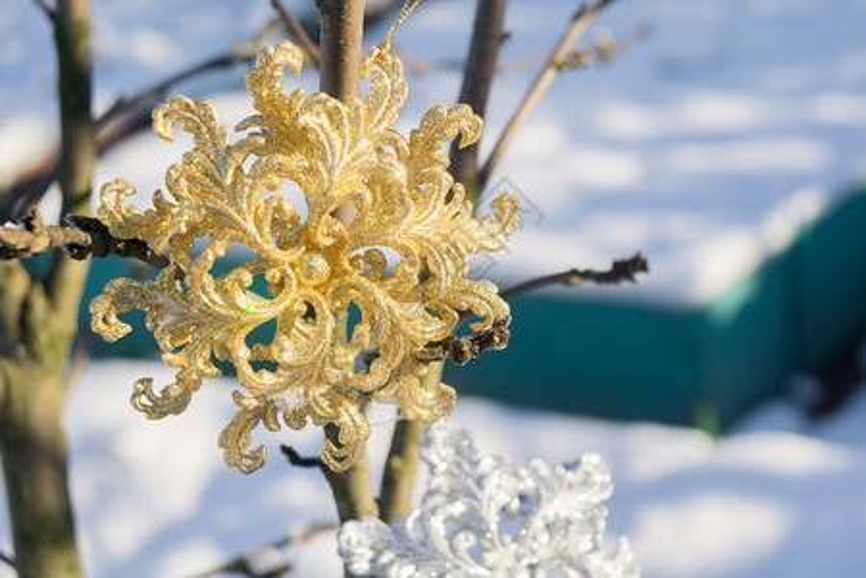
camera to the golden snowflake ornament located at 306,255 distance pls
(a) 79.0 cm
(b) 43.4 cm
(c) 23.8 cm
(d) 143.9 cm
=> b
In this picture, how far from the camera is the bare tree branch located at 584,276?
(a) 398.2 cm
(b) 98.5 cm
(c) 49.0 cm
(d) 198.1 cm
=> c
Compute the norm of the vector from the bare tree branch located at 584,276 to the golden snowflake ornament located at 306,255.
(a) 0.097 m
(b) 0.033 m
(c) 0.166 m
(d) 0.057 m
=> a
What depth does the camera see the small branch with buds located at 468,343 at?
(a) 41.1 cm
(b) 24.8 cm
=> a
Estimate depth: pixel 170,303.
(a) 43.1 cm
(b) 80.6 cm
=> a
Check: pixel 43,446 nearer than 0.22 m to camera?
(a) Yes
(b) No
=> b
